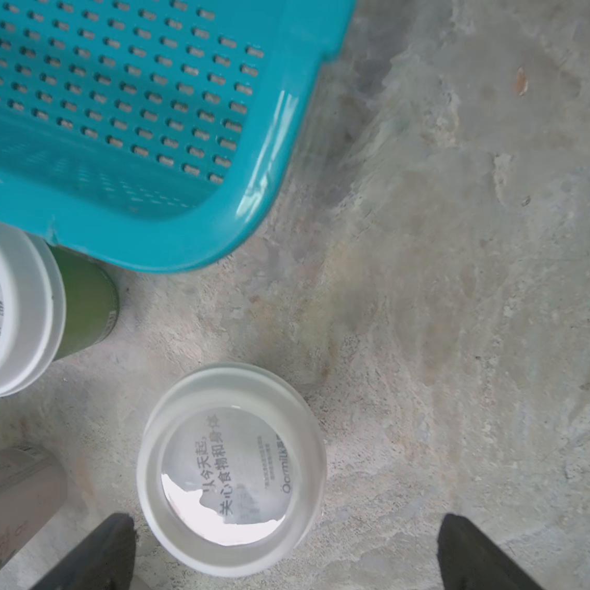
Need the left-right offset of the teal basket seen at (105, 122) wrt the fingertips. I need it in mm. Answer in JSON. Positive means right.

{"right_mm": -103}

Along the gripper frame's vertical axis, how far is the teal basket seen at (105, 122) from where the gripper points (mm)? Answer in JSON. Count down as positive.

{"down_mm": -97}

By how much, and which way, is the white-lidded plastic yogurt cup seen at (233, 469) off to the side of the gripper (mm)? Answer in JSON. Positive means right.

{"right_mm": -23}

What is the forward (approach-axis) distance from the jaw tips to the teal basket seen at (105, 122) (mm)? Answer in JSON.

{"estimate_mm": 160}

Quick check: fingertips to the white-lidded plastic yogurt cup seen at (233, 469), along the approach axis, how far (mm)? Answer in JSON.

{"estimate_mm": 44}

